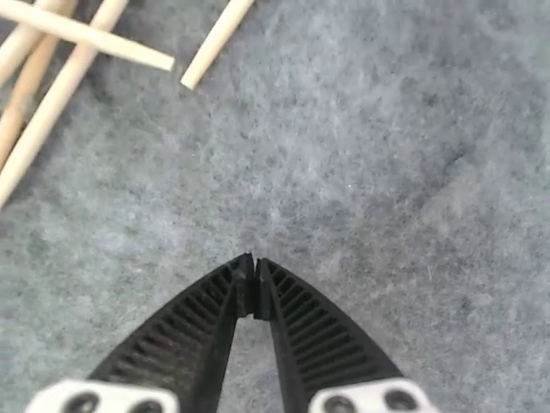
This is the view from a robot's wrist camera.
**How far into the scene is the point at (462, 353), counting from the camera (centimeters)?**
15.2 cm

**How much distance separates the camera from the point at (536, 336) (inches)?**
6.2 in

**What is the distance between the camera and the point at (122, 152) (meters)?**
0.125 m

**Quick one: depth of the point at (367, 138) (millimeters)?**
139 mm

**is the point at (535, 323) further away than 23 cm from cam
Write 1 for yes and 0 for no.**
0

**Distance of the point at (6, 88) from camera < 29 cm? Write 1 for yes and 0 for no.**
1

